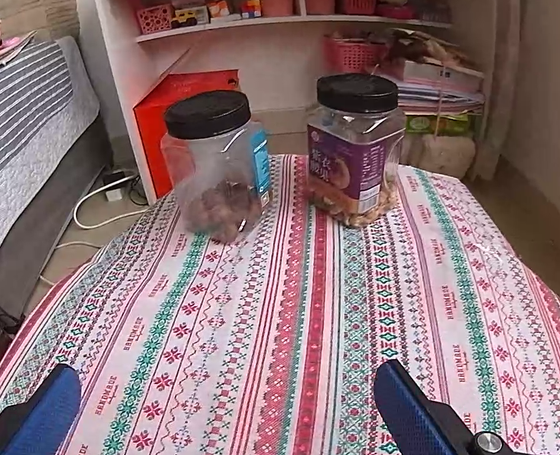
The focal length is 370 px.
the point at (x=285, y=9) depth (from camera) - 96.0 cm.
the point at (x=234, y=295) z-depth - 37.0 cm.
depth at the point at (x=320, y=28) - 113.1 cm.
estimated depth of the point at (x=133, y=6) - 87.6 cm.
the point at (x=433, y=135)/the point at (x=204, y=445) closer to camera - The point at (x=204, y=445).
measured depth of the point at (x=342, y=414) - 26.3 cm.
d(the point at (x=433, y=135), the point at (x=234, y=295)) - 79.8 cm.
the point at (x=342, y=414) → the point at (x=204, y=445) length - 11.3 cm.
